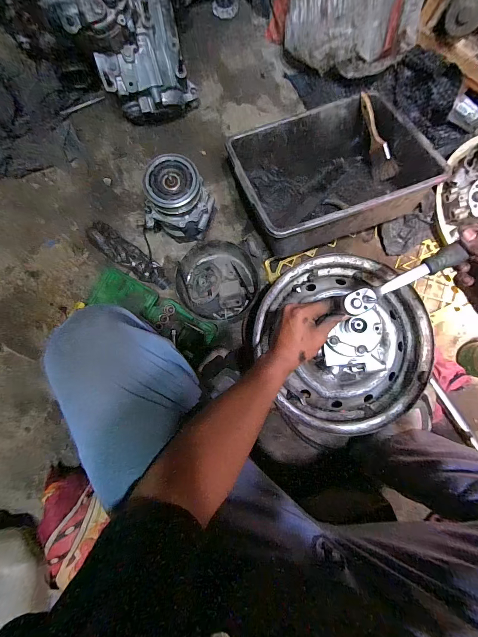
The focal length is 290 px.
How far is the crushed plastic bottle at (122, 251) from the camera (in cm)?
72.7
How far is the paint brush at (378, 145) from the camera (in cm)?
70.7
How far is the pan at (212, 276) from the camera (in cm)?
72.4
